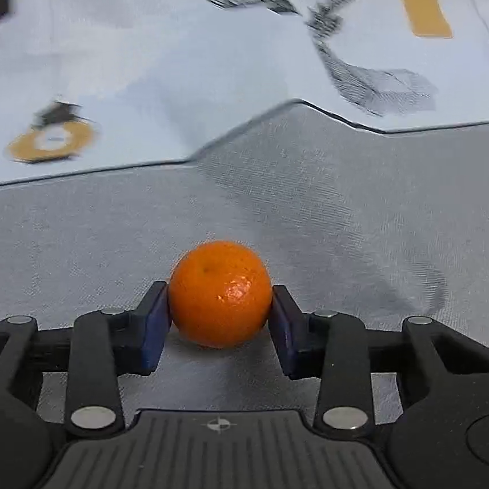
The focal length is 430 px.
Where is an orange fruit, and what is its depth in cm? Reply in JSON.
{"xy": [219, 291], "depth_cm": 12.4}
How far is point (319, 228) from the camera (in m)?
0.194
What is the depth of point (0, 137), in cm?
27.4
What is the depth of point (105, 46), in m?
0.341
